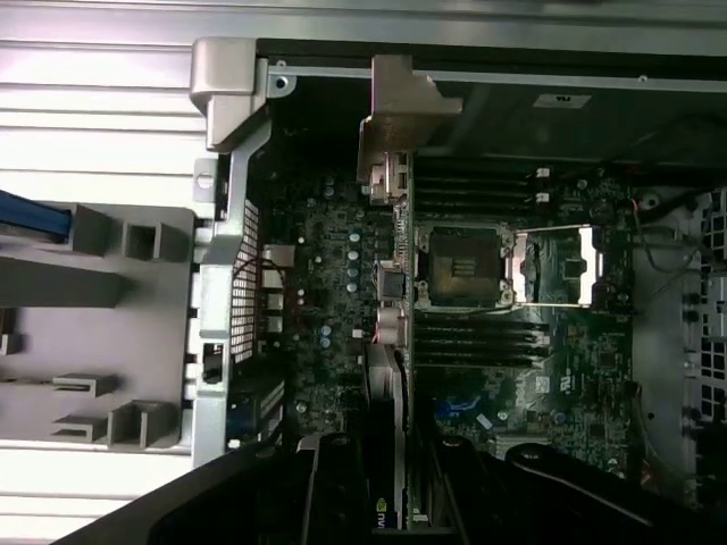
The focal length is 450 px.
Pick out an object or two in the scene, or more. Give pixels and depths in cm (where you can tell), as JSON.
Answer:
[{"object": "gpu", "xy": [387, 342]}, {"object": "CPU socket", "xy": [460, 267], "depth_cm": 37.4}]

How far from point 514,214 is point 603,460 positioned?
21.6cm

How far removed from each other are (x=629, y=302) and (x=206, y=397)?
33.9 cm

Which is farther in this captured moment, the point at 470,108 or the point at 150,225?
the point at 150,225

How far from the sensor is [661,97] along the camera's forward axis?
0.244 meters

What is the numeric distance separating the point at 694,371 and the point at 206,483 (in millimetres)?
431

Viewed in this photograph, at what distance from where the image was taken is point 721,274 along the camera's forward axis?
0.980 feet

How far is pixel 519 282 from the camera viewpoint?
0.363 meters

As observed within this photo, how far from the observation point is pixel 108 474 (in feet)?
1.251

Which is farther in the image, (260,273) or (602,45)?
(602,45)

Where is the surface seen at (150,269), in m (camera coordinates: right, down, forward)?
(-0.186, -0.007, 0.391)

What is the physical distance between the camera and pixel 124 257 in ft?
1.285

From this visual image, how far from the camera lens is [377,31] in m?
0.403

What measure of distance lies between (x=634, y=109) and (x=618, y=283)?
0.510 ft

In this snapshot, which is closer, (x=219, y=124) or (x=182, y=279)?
(x=219, y=124)

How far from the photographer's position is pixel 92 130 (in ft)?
1.327

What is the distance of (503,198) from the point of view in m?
0.376

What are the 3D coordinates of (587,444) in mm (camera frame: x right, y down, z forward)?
(186, 137, 365)
